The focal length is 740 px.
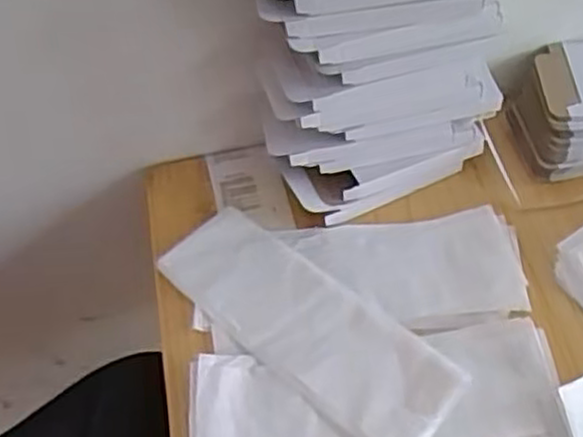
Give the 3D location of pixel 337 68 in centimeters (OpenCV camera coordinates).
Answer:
(3.3, -10.7, 51.8)

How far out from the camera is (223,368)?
1.824 feet

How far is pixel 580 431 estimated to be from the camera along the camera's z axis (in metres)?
0.493

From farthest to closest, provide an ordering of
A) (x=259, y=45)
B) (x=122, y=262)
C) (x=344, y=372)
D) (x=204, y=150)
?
1. (x=122, y=262)
2. (x=204, y=150)
3. (x=259, y=45)
4. (x=344, y=372)

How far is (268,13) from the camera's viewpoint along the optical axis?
0.485 m

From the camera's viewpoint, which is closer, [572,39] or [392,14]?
[392,14]

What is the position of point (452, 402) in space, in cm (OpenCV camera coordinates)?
(11.3, 12.7, 52.0)

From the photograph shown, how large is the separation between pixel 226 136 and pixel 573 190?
1.031ft

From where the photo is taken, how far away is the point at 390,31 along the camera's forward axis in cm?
49.4

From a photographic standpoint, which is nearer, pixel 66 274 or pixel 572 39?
pixel 572 39

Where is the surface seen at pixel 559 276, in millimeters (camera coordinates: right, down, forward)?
(212, 46, 569)

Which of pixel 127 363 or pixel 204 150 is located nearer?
pixel 127 363

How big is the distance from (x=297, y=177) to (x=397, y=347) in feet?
0.528

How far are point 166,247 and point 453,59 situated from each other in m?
0.274

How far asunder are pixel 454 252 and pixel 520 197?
0.273 ft

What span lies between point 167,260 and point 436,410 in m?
0.240

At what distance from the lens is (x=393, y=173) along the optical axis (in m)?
0.617

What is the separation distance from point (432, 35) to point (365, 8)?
59 mm

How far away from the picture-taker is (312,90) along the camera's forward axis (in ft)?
1.746

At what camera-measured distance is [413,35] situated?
50.3 centimetres

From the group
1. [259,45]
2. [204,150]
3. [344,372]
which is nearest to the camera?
[344,372]

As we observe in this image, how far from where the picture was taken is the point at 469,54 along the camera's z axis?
1.776 ft

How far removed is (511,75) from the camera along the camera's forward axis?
66.6 centimetres
